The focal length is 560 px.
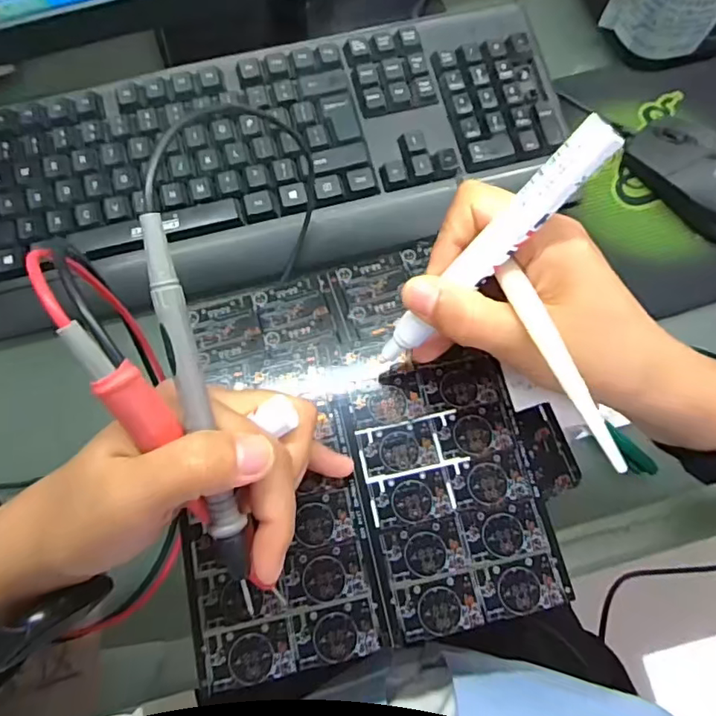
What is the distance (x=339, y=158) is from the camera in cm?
38.8

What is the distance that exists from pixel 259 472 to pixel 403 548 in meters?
0.097

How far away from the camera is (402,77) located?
40.3cm

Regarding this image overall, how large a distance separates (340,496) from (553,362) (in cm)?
11.7

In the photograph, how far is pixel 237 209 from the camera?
1.244 feet

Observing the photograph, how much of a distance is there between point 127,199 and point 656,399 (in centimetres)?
33.8

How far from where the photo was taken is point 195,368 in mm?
193

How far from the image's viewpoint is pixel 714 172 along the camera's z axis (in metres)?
0.393

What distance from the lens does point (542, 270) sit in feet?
0.737

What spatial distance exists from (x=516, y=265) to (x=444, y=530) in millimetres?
124

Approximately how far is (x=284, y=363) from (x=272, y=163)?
16.9 cm

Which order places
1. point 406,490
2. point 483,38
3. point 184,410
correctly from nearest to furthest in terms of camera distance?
point 184,410 < point 406,490 < point 483,38

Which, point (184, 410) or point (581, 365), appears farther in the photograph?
point (581, 365)

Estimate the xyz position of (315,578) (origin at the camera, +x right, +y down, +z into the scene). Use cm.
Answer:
(-1.9, 9.9, 25.3)

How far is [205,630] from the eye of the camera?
0.801ft

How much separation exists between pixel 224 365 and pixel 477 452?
133mm

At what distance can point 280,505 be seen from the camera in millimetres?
204

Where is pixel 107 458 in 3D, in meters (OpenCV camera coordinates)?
(-0.085, 0.034, 0.191)

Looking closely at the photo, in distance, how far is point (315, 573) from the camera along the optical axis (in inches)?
9.97

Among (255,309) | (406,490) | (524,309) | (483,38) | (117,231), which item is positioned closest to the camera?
(524,309)

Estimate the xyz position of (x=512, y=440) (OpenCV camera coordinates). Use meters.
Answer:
(0.076, 0.041, 0.275)

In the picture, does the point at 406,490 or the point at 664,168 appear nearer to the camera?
the point at 406,490

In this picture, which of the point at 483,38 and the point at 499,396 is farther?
the point at 483,38
